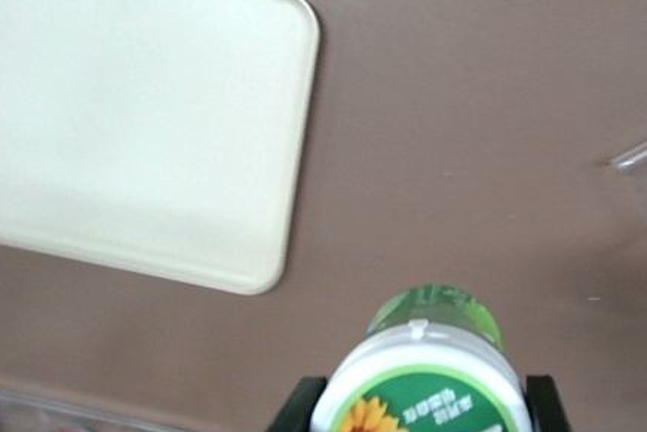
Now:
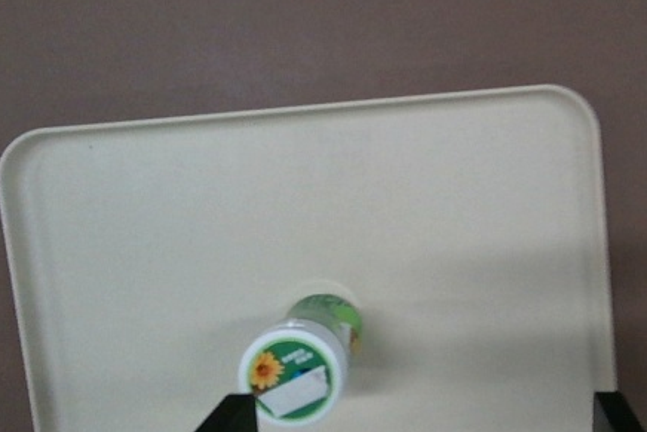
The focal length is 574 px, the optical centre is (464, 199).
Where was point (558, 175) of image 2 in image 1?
[285, 64]
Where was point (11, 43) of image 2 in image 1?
out of view
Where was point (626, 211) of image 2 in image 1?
[331, 107]
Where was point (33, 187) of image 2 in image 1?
out of view
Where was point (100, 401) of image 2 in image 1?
out of view
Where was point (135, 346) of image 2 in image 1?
out of view
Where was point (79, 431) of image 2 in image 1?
out of view
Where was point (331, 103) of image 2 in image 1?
out of view
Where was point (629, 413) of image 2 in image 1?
on the gripper
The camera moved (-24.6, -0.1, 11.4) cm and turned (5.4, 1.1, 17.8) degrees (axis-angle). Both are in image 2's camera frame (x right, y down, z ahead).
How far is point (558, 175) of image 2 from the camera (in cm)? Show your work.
Same point in image 1: (285, 64)
Lens distortion: small
With the camera's turn undone = (285, 64) rotated by (-5.4, -1.1, -17.8) degrees = (251, 180)
Disparity in x = 251 - 558 = -307 px
Pixels from centre = 251 - 464 = -213 px
Depth = (focal length * move right - pixels from centre * move ahead) / disparity = (574 * (-24.6) - (-213) * 11.4) / (-307) = (-14120.4 - (-2428.2)) / (-307) = -11692.2 / (-307) = 38.1 cm
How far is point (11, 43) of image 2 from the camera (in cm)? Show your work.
Same point in image 1: out of view, so can't triangulate
Estimated depth: about 36.3 cm
